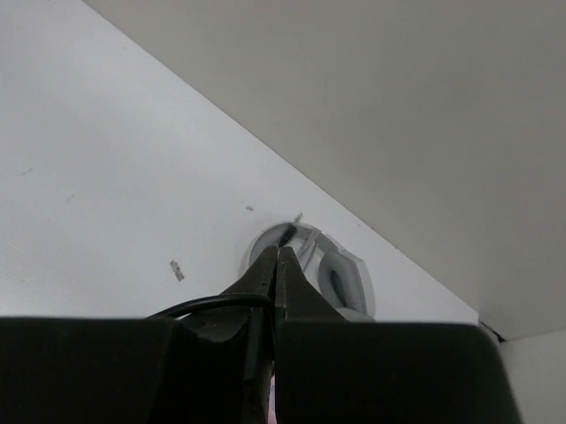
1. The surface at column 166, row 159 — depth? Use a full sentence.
The camera is separated from the surface at column 166, row 159 by 607 mm.
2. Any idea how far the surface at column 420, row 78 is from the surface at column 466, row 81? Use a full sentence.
In the real scene, the surface at column 420, row 78 and the surface at column 466, row 81 are separated by 58 mm, point to point.
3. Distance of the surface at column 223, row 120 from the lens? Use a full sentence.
The camera depth at the surface at column 223, row 120 is 699 mm.
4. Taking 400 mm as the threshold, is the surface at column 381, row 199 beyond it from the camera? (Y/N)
Y
